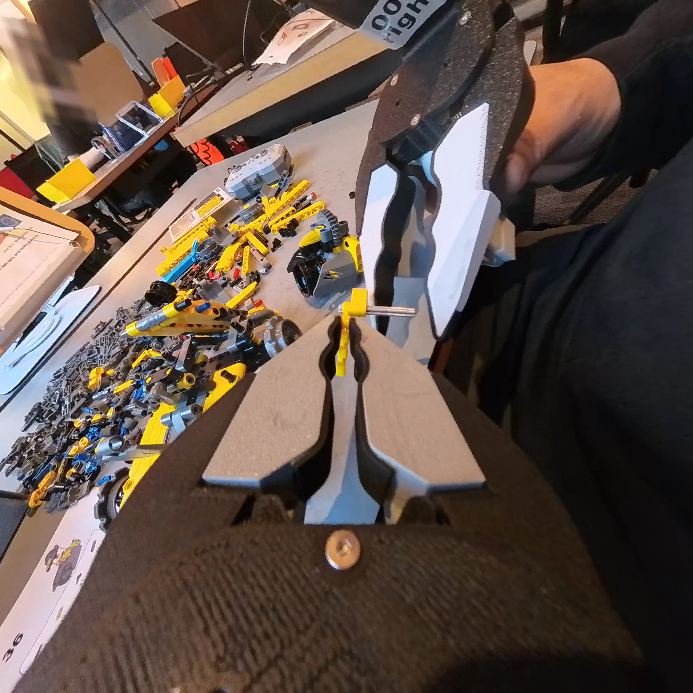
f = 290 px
Ranking the surface at [425, 346] and the surface at [504, 465] by distance from the camera, which comes out farther?
1: the surface at [425, 346]
2: the surface at [504, 465]
Answer:
1: the surface at [425, 346]
What's the range from the camera to the surface at [417, 368]?
1: 9.8 centimeters
2: 17.8 centimeters
Answer:
1: 9.8 centimeters
From this vantage point, how far off is the surface at [298, 266]?
1: 36.2 centimeters
2: 23.0 centimeters
Answer:
2: 23.0 centimeters
